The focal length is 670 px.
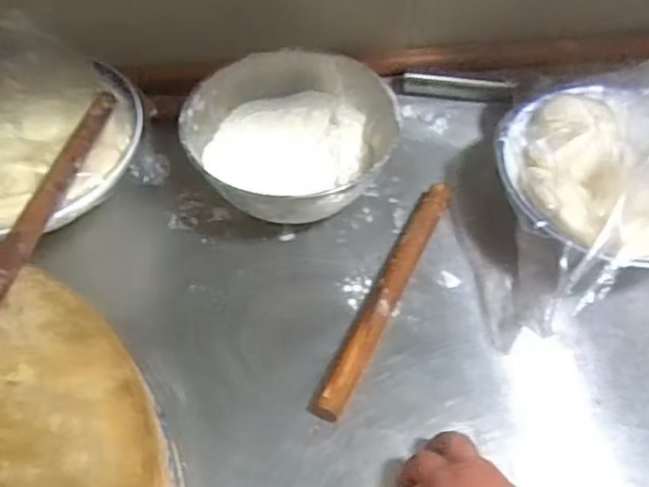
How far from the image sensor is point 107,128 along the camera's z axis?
0.63m

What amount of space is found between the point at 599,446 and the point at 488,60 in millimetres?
504

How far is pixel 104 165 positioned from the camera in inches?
23.94

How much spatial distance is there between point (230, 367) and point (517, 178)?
0.31 m

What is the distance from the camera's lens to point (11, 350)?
48.4 cm

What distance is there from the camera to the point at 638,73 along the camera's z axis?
0.65 meters

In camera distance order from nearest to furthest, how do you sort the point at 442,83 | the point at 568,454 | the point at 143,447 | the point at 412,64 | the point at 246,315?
the point at 143,447
the point at 568,454
the point at 246,315
the point at 442,83
the point at 412,64

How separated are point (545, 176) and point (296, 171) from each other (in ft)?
0.83

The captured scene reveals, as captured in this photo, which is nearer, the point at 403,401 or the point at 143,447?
the point at 143,447

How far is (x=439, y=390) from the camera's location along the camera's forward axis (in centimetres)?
57.9

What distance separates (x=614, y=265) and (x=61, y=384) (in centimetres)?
43.3

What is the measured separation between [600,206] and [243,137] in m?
0.36

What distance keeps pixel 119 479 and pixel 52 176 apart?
25.8cm

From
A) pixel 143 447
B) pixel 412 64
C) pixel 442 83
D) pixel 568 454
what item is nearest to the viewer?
pixel 143 447

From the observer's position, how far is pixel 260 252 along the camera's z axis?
0.67 meters

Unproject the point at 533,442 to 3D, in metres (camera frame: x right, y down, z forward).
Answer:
(0.174, 0.166, 0.559)

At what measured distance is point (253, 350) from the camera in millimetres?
608

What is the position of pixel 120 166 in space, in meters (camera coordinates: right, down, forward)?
(-0.186, -0.070, 0.614)

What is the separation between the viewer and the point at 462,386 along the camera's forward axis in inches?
22.90

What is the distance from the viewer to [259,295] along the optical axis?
63.9cm

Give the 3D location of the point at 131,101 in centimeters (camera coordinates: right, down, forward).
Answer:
(-19.0, -14.0, 65.9)

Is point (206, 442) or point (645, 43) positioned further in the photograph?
point (645, 43)

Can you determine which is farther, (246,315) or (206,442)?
(246,315)
